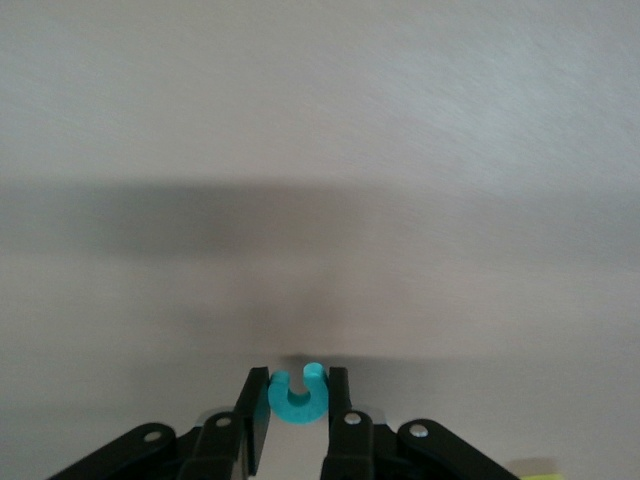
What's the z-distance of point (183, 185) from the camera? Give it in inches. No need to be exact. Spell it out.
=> six inches
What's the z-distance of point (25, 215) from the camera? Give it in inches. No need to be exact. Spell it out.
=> six inches
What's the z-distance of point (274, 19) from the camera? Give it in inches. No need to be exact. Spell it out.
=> five inches
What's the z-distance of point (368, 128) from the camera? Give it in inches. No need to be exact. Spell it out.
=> six inches
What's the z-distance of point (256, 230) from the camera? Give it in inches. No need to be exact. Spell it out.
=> six inches
